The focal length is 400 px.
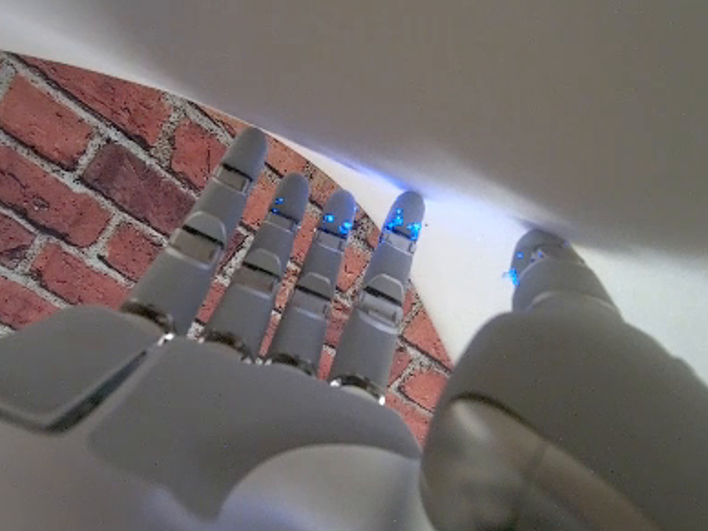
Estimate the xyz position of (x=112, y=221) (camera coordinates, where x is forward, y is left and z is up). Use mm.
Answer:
(449, 281, 47)

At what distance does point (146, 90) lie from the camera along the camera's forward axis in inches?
16.42

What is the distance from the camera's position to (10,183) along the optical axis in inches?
16.30

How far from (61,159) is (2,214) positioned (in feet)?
0.300

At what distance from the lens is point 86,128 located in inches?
16.29

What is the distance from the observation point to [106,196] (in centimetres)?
44.0

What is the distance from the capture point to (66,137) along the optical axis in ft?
1.352

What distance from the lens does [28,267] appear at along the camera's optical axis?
1.470 ft

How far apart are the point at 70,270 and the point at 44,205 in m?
0.075

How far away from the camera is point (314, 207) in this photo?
1.604ft

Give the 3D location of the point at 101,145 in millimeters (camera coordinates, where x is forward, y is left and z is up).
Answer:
(423, 276, 121)

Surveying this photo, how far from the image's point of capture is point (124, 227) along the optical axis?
454 millimetres

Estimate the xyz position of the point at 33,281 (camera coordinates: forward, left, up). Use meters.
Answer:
(0.454, 0.382, -0.018)

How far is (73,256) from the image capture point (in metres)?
0.453
